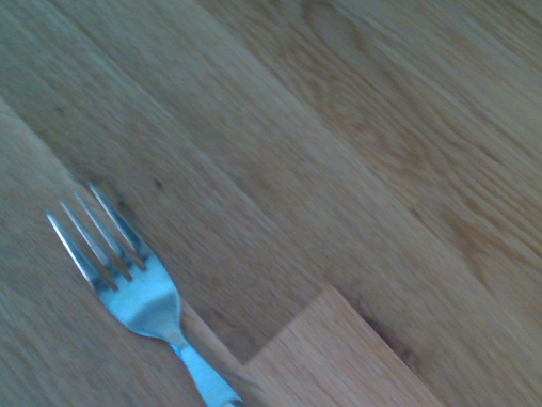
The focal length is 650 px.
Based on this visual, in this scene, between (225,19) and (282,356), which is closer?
(282,356)

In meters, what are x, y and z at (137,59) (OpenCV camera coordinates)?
(-0.062, -0.067, 0.305)

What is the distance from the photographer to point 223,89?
30.3cm

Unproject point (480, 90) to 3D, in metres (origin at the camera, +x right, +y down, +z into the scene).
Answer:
(0.102, -0.055, 0.312)

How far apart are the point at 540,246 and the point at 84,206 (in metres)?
0.200

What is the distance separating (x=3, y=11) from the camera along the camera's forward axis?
1.013 ft

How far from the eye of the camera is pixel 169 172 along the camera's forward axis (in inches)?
11.31

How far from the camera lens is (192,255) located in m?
0.275

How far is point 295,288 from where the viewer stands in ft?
0.896

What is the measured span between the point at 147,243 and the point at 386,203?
0.349 feet

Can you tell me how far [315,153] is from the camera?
295mm

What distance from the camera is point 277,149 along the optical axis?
295mm

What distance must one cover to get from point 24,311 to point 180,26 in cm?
14.8

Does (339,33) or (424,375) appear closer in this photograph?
(424,375)

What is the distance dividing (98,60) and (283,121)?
89 millimetres

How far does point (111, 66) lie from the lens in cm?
30.3

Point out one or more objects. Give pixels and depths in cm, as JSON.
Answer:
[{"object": "fork", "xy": [155, 306], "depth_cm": 26.4}]
